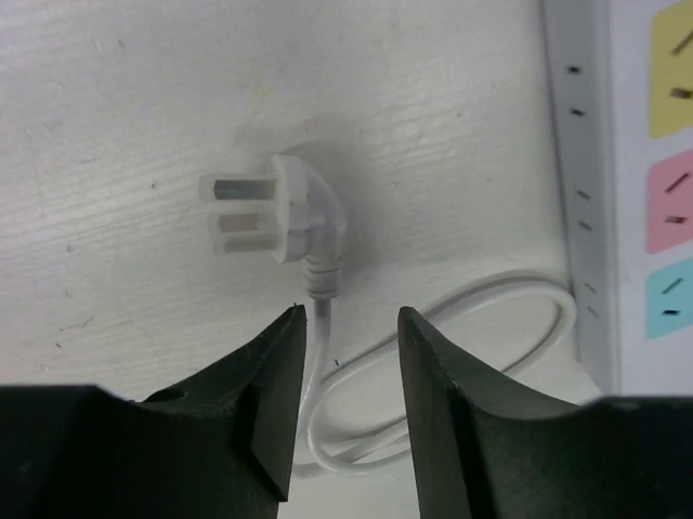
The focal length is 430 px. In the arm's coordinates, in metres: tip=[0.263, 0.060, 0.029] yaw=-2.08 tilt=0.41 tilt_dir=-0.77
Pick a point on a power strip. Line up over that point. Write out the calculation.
Power strip: pixel (617, 162)
Going straight down, the gripper lands at: (345, 285)
Offset right in the image ≈ 0.080 m
Offset up in the image ≈ 0.054 m
Image right, in the arm's axes = (cos(yaw), sin(yaw)) = (cos(-2.08), sin(-2.08)) = (-0.487, -0.873)
Image up, in the arm's axes = (-sin(yaw), cos(yaw)) = (0.873, -0.487)
Move = offset right × image right + offset up × image up = 0.080 × (-0.487, -0.873) + 0.054 × (0.873, -0.487) = (0.008, -0.096) m
Goal = tip + move = (0.263, 0.060) + (0.008, -0.096) = (0.271, -0.036) m
Distance to move = √(0.008² + (-0.096)²) = 0.096 m
Lined up already (within 0.02 m)? 0.096 ≥ 0.02, so no
